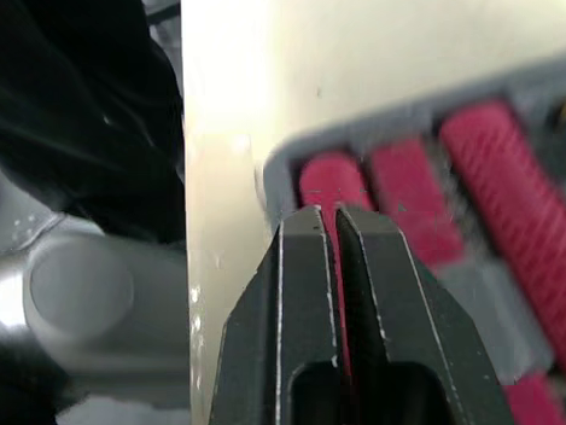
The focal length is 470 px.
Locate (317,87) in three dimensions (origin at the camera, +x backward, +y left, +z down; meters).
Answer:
(-0.189, -0.014, -0.051)

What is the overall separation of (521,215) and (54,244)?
242 mm

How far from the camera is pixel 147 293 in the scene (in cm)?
27.6

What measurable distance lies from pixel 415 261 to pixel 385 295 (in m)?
0.011

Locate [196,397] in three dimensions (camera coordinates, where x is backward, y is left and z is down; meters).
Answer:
(-0.149, 0.028, 0.058)

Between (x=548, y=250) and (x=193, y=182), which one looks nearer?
(x=548, y=250)

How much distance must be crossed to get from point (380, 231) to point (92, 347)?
0.216m

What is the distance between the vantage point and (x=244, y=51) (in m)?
0.218

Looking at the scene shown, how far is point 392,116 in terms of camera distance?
148mm

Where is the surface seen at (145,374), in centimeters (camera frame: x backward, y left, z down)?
(-27.0, 7.9, 9.2)

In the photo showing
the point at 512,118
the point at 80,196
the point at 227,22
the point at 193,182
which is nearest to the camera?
the point at 512,118

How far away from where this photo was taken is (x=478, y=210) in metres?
0.131

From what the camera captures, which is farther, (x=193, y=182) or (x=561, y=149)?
(x=193, y=182)

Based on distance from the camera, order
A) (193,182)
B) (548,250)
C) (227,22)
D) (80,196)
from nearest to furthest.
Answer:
(548,250), (193,182), (227,22), (80,196)

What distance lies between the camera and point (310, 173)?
0.476 feet

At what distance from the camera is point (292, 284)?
6.6 cm

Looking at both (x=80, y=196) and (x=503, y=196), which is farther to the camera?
(x=80, y=196)

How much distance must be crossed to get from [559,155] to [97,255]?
9.36 inches

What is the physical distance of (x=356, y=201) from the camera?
136 millimetres

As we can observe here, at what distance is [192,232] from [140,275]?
124 millimetres

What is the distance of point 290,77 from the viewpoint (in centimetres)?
19.8

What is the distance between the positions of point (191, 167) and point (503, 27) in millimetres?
133

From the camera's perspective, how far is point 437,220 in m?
0.127
